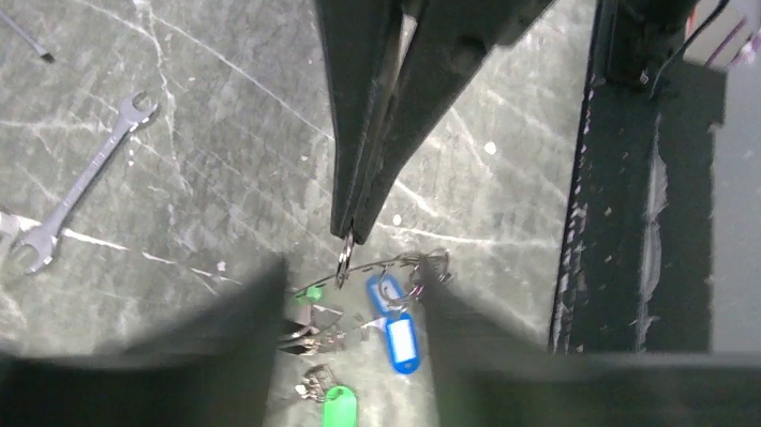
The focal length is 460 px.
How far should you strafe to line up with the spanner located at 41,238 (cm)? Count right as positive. -25.2
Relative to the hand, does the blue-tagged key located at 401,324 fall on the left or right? right
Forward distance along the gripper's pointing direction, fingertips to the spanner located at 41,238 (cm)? 12.4
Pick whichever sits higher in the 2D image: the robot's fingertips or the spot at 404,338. The robot's fingertips
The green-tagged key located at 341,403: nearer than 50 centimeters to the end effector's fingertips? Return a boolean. True
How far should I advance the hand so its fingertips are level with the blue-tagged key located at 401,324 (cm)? 6.7
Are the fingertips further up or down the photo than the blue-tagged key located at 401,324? Up
